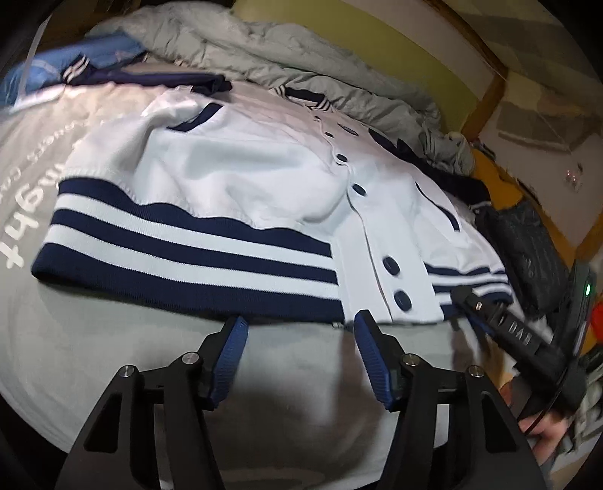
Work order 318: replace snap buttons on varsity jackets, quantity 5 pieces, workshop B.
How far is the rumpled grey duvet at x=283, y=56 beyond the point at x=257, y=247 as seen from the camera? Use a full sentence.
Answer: Relative to the point at x=257, y=247, the rumpled grey duvet at x=283, y=56 is further back by 40.0 cm.
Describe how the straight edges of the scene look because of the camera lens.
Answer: Curved by wide-angle distortion.
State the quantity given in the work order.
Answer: The quantity is 5 pieces.
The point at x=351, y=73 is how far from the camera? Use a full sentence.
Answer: The range from the camera to the point at x=351, y=73 is 60.9 cm.
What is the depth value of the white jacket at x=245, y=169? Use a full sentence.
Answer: The distance between the camera and the white jacket at x=245, y=169 comes out to 18.0 cm.
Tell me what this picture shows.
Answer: A gripper with two blue-tipped fingers is in front of a white jacket with navy stripes laid out on a bed, with a rumpled grey duvet behind it.
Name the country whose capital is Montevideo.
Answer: Uruguay.
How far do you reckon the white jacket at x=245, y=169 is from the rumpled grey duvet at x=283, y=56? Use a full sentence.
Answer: The white jacket at x=245, y=169 and the rumpled grey duvet at x=283, y=56 are 66.1 cm apart.
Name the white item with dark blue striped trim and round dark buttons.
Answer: It is a button-up jacket.
